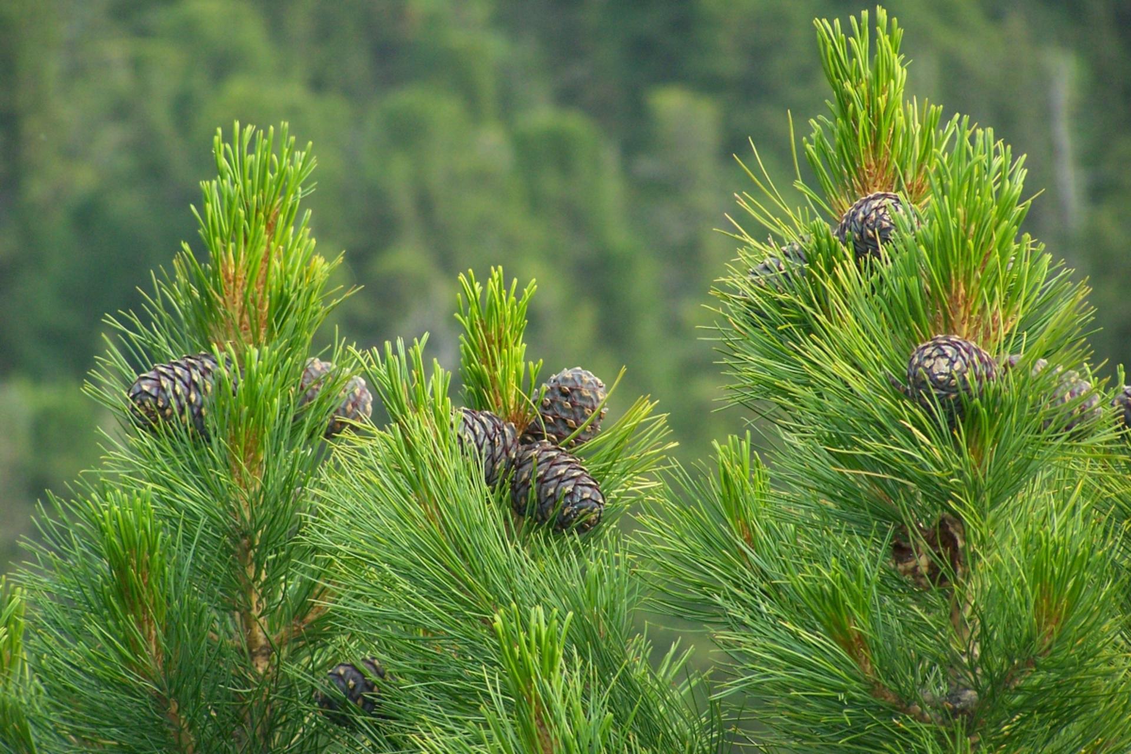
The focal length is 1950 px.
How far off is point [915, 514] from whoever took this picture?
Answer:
1.24 meters
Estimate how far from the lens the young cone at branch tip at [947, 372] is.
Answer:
1.17 meters
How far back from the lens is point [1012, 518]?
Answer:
1.22 meters
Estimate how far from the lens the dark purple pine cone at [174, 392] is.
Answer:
1.29 meters
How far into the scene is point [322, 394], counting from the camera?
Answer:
1.34 meters
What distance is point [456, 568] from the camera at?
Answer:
1.22 meters
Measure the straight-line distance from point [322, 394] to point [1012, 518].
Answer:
0.47 meters
